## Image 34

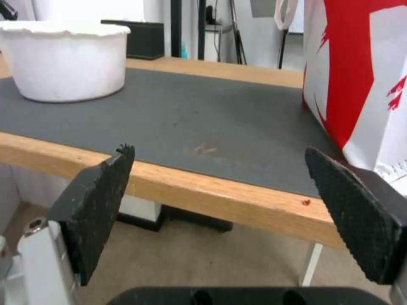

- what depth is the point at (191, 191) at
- 0.222 metres.
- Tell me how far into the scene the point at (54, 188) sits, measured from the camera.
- 1.262 metres.
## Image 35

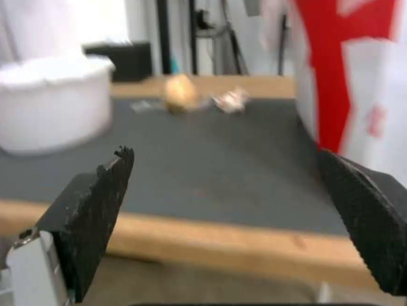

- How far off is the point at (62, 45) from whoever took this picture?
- 0.939 metres.
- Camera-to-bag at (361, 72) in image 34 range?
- 0.217 metres.
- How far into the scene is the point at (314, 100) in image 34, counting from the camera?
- 0.311 metres.
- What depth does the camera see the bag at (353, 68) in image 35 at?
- 0.216 metres.
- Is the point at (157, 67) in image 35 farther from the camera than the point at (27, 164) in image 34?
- Yes.
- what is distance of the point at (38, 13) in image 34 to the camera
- 0.943 metres.
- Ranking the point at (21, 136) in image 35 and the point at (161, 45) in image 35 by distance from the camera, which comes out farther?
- The point at (161, 45) in image 35.
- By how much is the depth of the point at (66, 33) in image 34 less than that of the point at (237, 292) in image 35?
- 0.748 metres.
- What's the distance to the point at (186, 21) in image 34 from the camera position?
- 1.367 metres.
